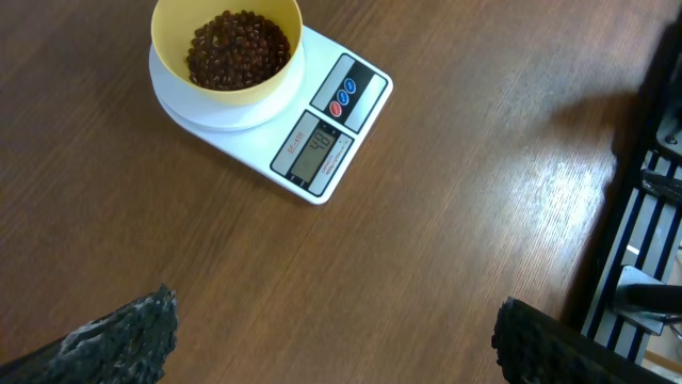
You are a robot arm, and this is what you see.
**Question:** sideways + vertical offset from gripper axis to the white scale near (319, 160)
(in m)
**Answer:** Left 0.02m, down 0.04m

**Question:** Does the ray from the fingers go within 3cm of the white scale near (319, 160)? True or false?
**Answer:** False

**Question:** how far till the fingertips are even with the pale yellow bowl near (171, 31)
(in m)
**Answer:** 0.25m

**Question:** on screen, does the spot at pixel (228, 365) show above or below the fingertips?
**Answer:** Below

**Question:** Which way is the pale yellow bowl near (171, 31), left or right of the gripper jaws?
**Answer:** Left

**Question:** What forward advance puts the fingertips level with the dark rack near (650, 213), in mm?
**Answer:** 227mm

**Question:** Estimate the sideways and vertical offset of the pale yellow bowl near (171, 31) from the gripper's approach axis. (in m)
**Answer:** Left 0.14m, up 0.07m

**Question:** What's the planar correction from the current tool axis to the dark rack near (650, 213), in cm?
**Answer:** Right 31cm, down 10cm

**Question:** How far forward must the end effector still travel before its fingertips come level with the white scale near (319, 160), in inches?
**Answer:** 9in

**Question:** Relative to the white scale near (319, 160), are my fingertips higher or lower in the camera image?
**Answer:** Lower

